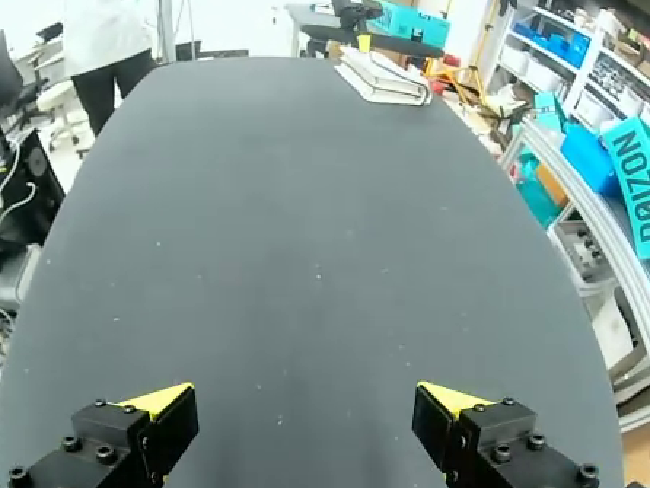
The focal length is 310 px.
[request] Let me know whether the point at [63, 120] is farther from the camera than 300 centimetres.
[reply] no
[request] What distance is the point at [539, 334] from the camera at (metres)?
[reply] 0.28 metres
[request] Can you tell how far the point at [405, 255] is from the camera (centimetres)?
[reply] 31 centimetres
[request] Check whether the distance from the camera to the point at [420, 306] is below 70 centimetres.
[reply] yes
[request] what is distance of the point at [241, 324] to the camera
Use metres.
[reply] 0.24 metres
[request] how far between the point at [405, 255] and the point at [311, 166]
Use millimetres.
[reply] 164 millimetres
